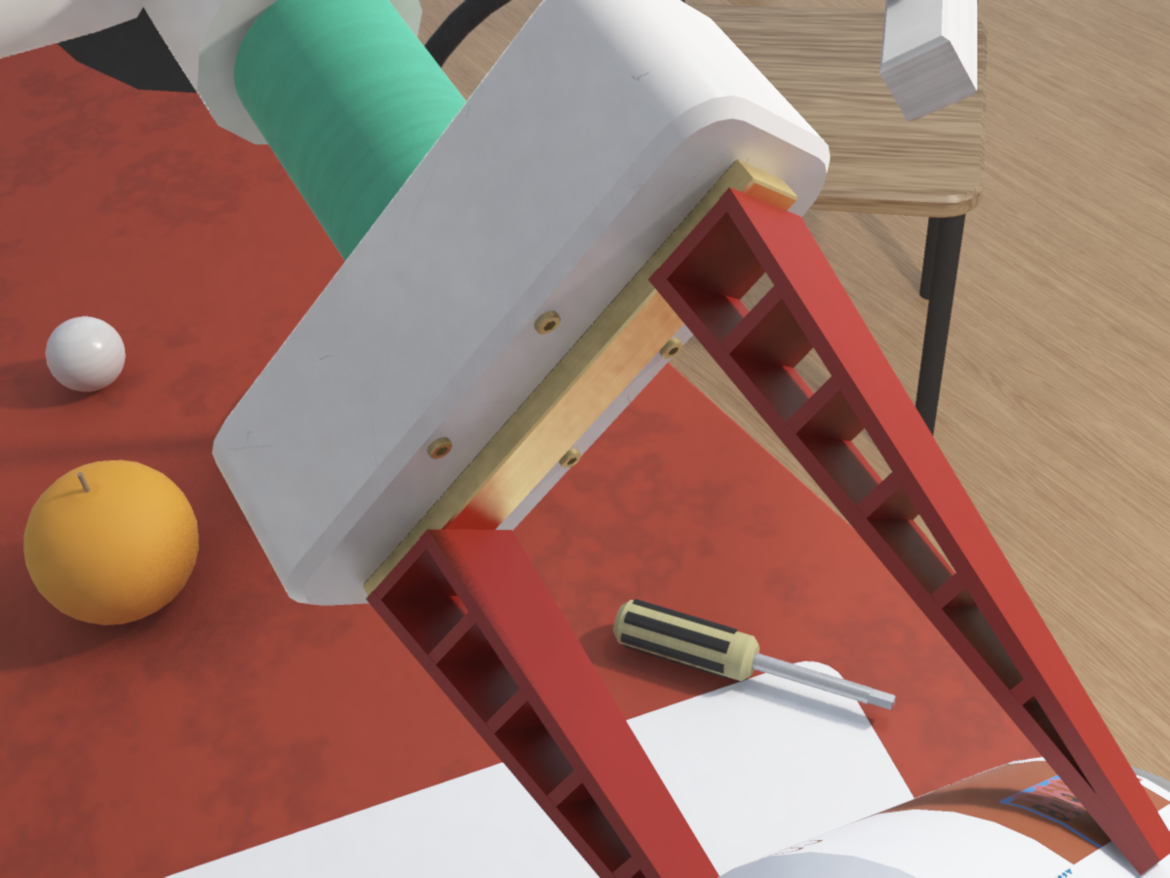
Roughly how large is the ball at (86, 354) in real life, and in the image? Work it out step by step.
True size ~ 3.9 cm
Edge pixels: (46, 354), (124, 354)
Size in the image = 124 - 46 = 78 px
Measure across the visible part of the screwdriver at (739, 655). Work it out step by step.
True size ~ 11.9 cm
Edge pixels: (615, 617), (893, 704)
Size in the image = sqrt((893 - 615)**2 + (704 - 617)**2) = 291 px
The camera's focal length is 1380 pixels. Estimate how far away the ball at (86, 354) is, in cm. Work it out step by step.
Depth = focal length * true size / size in the image = 1380 * 3.9 / 78 = 69.0 cm
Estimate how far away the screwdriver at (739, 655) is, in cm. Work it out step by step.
Depth = focal length * true size / size in the image = 1380 * 11.9 / 291 = 56.4 cm
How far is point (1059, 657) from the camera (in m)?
0.219
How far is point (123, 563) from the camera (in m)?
0.584
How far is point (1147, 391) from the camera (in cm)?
192.6
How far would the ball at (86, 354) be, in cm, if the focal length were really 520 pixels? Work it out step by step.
Depth = focal length * true size / size in the image = 520 * 3.9 / 78 = 26.0 cm
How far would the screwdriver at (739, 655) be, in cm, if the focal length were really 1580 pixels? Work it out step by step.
Depth = focal length * true size / size in the image = 1580 * 11.9 / 291 = 64.6 cm
